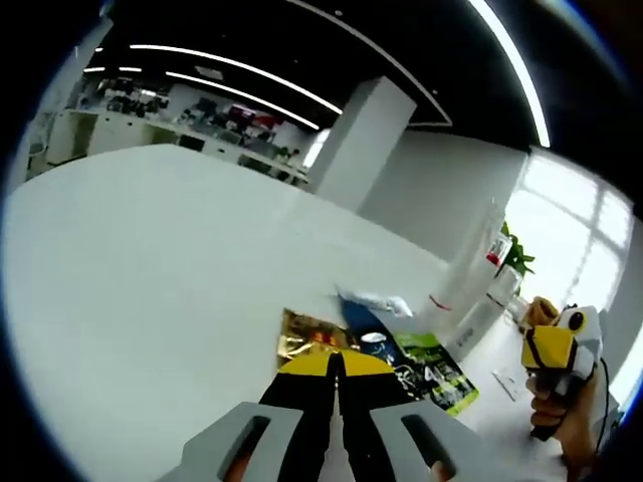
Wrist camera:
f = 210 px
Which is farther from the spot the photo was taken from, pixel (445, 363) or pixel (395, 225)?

pixel (395, 225)

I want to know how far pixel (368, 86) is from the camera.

around 229.9 cm

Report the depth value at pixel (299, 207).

around 50.8 cm

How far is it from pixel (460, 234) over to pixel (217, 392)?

around 267.5 cm

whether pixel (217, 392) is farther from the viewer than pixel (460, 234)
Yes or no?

no

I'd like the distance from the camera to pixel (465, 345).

around 19.0 cm

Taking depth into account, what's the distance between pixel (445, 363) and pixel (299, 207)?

around 44.7 cm

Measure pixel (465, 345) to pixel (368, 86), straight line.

around 325.8 cm

